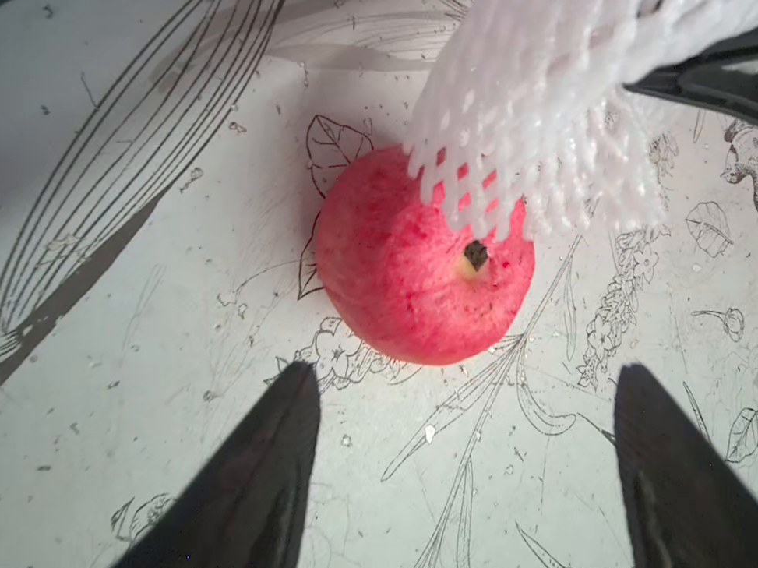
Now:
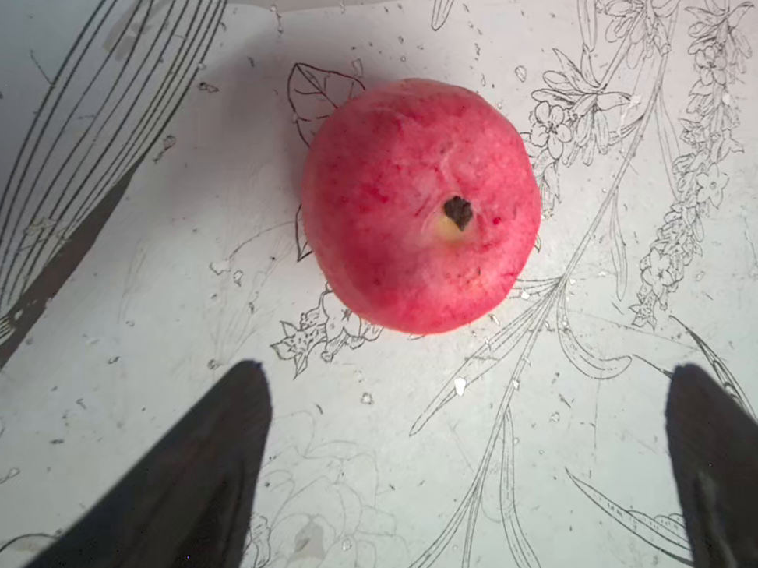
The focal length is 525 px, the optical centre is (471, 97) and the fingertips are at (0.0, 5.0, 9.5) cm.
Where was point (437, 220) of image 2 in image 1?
[460, 260]
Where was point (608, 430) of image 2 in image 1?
[553, 485]
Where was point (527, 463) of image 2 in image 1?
[483, 516]
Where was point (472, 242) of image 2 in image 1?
[485, 281]
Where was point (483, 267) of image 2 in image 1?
[494, 303]
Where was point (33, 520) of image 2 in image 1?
[4, 555]
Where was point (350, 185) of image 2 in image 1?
[392, 221]
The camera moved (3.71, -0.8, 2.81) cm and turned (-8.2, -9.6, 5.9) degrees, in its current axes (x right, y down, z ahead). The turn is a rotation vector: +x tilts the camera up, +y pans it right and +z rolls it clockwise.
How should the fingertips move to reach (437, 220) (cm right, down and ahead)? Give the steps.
Same point in image 1: (460, 260)
Lens distortion: small
With the camera's turn undone = (460, 260) rotated by (8.2, 9.6, -5.9) degrees = (560, 178)
Disparity in x = 560 - 437 = 123 px
Pixels from centre = 560 - 471 = 89 px
Depth = (focal length × move right - pixels from centre × move ahead) / disparity = (525 × 3.71 - 89 × 2.81) / 123 = (1947.75 - 250.09) / 123 = 1697.66 / 123 = 13.8 cm
Right of the camera ≈ -0.9 cm
Down from the camera ≈ 3.0 cm
Offset = (right, down, depth) - fingertips = (-0.9, 3.0, 13.8) - (0.0, 5.0, 9.5) = (-0.9, -2.0, 4.3) cm
Would the fingertips close on that exact spot? no
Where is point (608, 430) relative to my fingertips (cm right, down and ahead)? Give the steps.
Same point in image 1: (553, 485)
Lens distortion: small
With the camera's turn undone = (553, 485) rotated by (8.2, 9.6, -5.9) degrees = (669, 379)
Disparity in x = 669 - 608 = 61 px
Pixels from centre = 669 - 471 = 198 px
Depth = (focal length × move right - pixels from centre × move ahead) / disparity = (525 × 3.71 - 198 × 2.81) / 61 = (1947.75 - 556.38) / 61 = 1391.37 / 61 = 22.8 cm
Right of the camera ≈ 6.0 cm
Down from the camera ≈ 13.6 cm
Offset = (right, down, depth) - fingertips = (6.0, 13.6, 22.8) - (0.0, 5.0, 9.5) = (6.0, 8.6, 13.3) cm
Would the fingertips close on that exact spot? no
